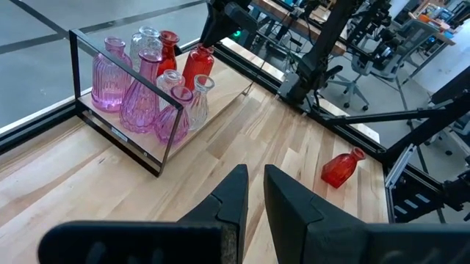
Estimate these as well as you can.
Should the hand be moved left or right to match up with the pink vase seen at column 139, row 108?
With the gripper as reference, the pink vase seen at column 139, row 108 sits to the left.
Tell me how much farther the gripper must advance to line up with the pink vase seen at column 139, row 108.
Ignoring sideways offset, the pink vase seen at column 139, row 108 is ahead of the fingertips along the tool axis by 11.6 inches.
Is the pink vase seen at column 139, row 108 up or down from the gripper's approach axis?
To aim directly at the pink vase seen at column 139, row 108, the end effector must shift, in its own frame, down.
